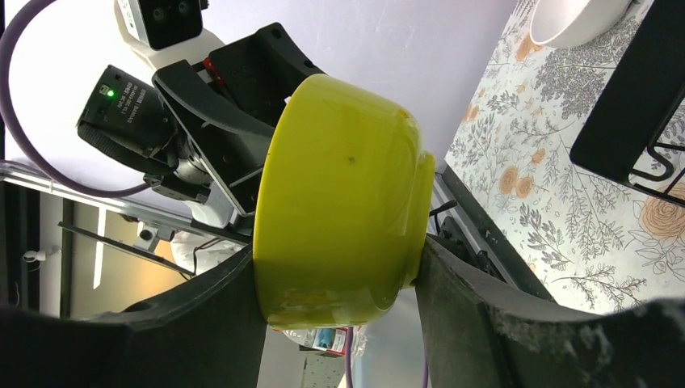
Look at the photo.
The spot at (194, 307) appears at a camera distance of 3 inches.
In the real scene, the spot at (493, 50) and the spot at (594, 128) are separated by 20 inches, point to point.
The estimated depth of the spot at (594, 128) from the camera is 9 inches.
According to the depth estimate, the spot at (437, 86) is 28 inches from the camera.
